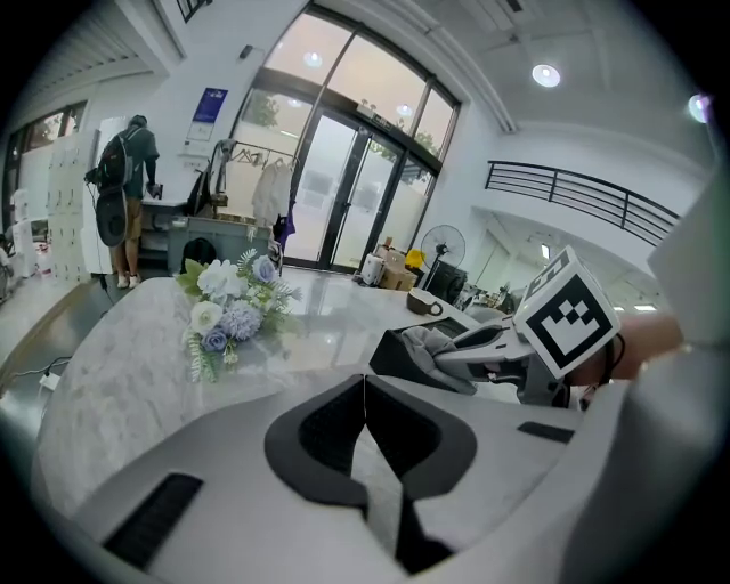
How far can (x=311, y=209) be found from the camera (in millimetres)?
2389

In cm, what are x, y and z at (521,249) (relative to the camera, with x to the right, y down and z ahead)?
(526.1, -142.5, 446.7)

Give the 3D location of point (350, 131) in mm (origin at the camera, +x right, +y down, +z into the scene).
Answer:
(-187, -2406, 2037)

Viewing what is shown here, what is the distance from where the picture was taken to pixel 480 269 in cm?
472.3

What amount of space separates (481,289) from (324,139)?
6.108 m

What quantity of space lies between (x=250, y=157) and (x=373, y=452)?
8.480 feet

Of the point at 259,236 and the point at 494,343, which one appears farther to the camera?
the point at 259,236

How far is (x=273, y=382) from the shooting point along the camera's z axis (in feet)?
0.654

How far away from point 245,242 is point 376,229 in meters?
2.131

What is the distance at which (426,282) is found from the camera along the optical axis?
3.011 meters

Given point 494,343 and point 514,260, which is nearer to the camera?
point 494,343

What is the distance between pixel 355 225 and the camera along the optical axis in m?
2.809

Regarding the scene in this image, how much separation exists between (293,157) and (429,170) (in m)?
2.556

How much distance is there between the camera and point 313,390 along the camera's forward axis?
0.694 feet

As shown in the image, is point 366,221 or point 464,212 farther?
point 464,212

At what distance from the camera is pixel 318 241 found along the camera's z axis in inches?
105.36

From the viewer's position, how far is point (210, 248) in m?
1.251

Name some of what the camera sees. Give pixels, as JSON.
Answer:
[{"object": "person", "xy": [137, 167]}]
